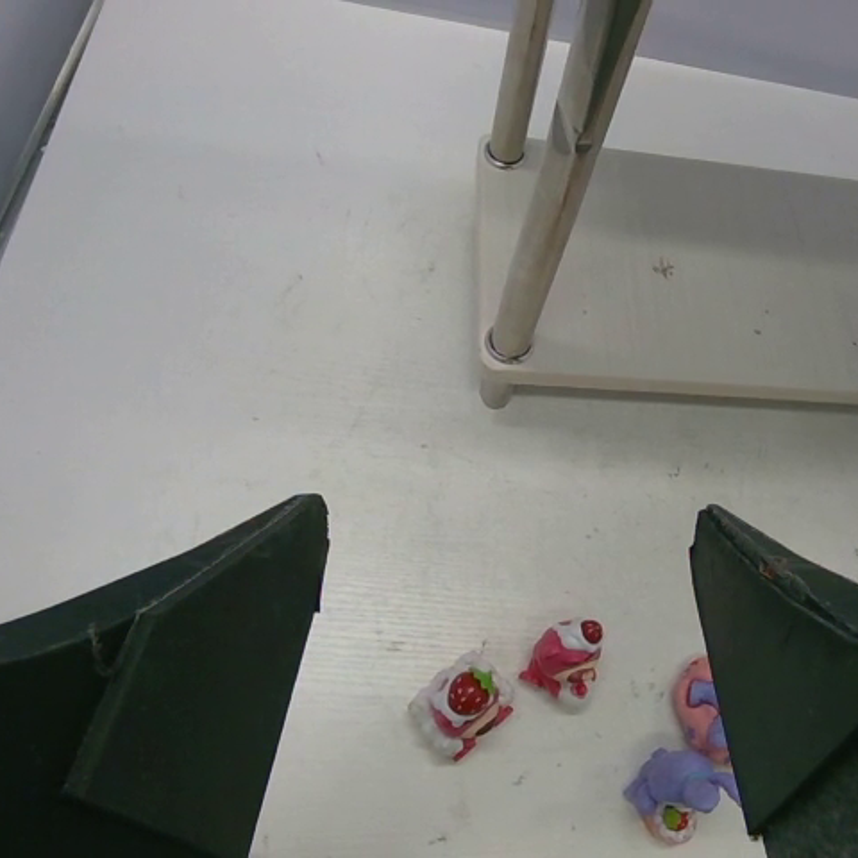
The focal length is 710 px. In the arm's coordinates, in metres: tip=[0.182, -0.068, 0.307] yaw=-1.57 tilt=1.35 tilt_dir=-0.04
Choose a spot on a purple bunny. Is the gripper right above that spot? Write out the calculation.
Purple bunny: pixel (680, 785)
Going straight down, the gripper lands at: (426, 683)
Error right in the image ≈ 0.131 m
Error up in the image ≈ -0.051 m
Image right, in the arm's axes = (cos(yaw), sin(yaw)) = (cos(-1.57), sin(-1.57)) = (0.001, -1.000)
Image up, in the arm's axes = (-sin(yaw), cos(yaw)) = (1.000, 0.001)
Move = error right × image right + error up × image up = 0.131 × (0.001, -1.000) + (-0.051) × (1.000, 0.001) = (-0.051, -0.131) m
New position = tip + move = (0.182, -0.068) + (-0.051, -0.131) = (0.131, -0.199) m
Distance to move = √((-0.051)² + (-0.131)²) = 0.141 m
Lined up (within 0.02 m)? 0.141 ≥ 0.02, so no
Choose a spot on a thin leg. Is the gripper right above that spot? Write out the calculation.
Thin leg: pixel (603, 45)
Going straight down, the gripper lands at: (426, 683)
Error right in the image ≈ 0.030 m
Error up in the image ≈ 0.181 m
Image right, in the arm's axes = (cos(yaw), sin(yaw)) = (cos(-1.57), sin(-1.57)) = (0.001, -1.000)
Image up, in the arm's axes = (-sin(yaw), cos(yaw)) = (1.000, 0.001)
Move = error right × image right + error up × image up = 0.030 × (0.001, -1.000) + 0.181 × (1.000, 0.001) = (0.181, -0.030) m
New position = tip + move = (0.182, -0.068) + (0.181, -0.030) = (0.363, -0.098) m
Distance to move = √(0.181² + (-0.030)²) = 0.183 m
Lined up (within 0.02 m)? 0.183 ≥ 0.02, so no
